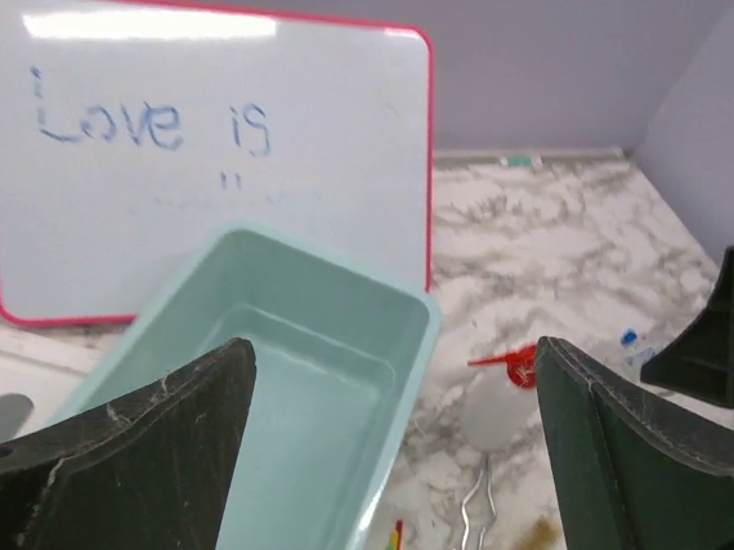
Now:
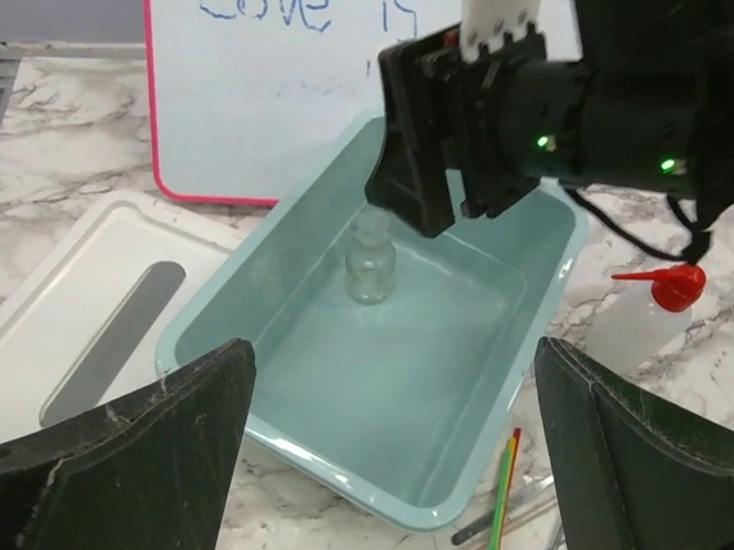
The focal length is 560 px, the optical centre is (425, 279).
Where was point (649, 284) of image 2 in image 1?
[504, 365]
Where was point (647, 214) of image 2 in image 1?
[506, 291]
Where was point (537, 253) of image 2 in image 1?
[401, 345]
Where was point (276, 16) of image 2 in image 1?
[124, 136]
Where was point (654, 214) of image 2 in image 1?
[514, 291]
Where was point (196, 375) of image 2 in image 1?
on the gripper
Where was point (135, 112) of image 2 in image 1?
out of view
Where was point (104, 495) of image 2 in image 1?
on the gripper
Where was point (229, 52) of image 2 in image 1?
[76, 173]
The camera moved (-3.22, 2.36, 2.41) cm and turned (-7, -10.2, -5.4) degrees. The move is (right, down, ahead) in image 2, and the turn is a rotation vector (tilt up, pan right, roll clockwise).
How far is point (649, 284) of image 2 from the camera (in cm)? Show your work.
In image 1: (504, 365)
Lens distortion: small
Without the rotation = (504, 365) rotated by (7, 10.2, 5.4) degrees = (602, 310)
Shift in x = 602 − 649 = -47 px
Pixels from centre = 602 − 425 = 177 px
Depth = (focal length × move right − pixels from centre × move ahead) / shift = (560 × (-3.22) − 177 × 2.41) / (-47) = (-1803.2 − 426.57) / (-47) = -2229.77 / (-47) = 47.4 cm
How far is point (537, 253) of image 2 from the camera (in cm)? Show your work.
In image 1: (401, 345)
Lens distortion: small
Without the rotation = (401, 345) rotated by (7, 10.2, 5.4) degrees = (498, 279)
Shift in x = 498 − 537 = -39 px
Pixels from centre = 498 − 425 = 73 px
Depth = (focal length × move right − pixels from centre × move ahead) / shift = (560 × (-3.22) − 73 × 2.41) / (-39) = (-1803.2 − 175.93) / (-39) = -1979.13 / (-39) = 50.7 cm
